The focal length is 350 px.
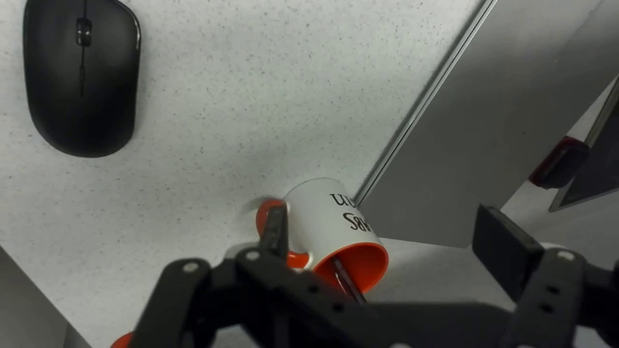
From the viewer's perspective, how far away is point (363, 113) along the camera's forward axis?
0.344 meters

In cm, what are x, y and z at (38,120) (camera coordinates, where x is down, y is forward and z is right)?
(-3.6, 23.4, -18.0)

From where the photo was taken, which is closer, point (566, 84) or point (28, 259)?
point (28, 259)

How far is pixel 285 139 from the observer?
0.332 m

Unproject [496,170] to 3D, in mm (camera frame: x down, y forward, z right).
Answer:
(-6, 440, 229)

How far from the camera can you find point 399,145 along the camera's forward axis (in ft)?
1.210

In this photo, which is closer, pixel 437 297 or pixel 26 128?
pixel 26 128

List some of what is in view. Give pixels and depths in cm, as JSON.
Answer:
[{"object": "pen", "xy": [347, 280], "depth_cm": 34.6}]

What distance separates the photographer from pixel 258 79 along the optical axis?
0.289m

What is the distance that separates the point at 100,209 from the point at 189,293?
0.263 m

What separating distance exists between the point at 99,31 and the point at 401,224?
363 millimetres

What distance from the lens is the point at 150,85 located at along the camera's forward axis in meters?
0.265

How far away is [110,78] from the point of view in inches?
9.13

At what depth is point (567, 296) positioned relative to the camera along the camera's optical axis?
8.9cm

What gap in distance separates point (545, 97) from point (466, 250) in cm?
27.5

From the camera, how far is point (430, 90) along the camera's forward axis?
34.3 cm

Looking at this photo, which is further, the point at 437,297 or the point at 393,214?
the point at 437,297

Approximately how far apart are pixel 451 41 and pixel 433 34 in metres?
0.023
